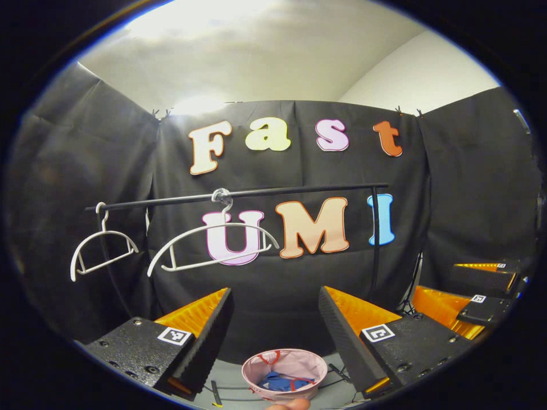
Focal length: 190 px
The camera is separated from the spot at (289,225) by 0.804 m.
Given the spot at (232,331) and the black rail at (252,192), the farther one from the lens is the spot at (232,331).
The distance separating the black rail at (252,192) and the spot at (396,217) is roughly 0.765 m.
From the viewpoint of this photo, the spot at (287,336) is 0.730 m away.
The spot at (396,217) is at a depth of 0.766 m.
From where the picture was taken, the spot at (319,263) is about 0.807 m away.
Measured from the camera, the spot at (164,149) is 0.878 m away.
